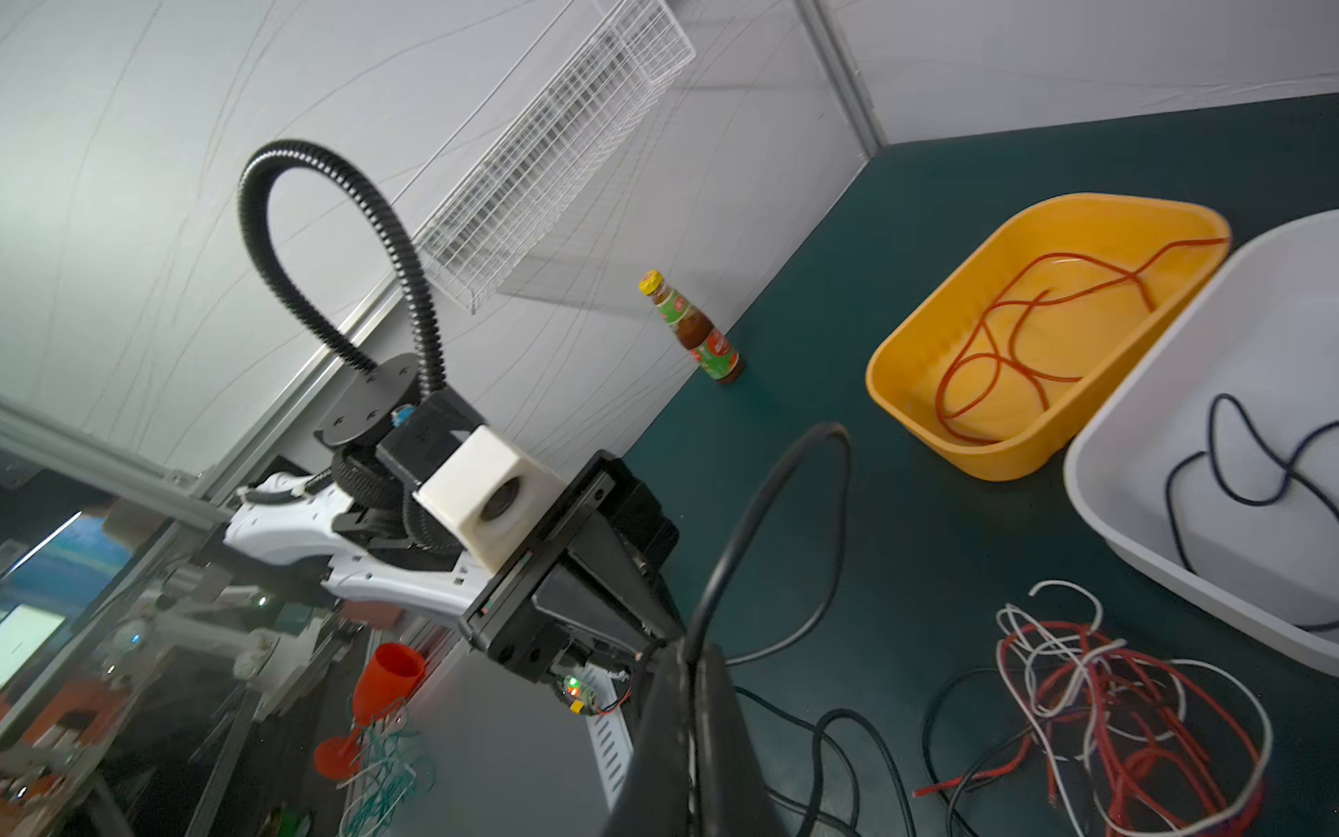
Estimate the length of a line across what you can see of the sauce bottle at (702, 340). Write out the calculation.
True span ~ 19.2 cm
Opposite edges: (645, 274), (735, 378)
Span in pixels = sqrt((735 - 645)**2 + (378 - 274)**2) = 138 px
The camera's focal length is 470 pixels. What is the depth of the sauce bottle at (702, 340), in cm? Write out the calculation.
Depth = focal length * true span / span in pixels = 470 * 19.2 / 138 = 65.4 cm
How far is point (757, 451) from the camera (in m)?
0.588
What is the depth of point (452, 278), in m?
0.601
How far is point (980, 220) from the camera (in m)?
0.569
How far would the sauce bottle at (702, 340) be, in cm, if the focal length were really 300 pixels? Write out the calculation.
Depth = focal length * true span / span in pixels = 300 * 19.2 / 138 = 41.7 cm
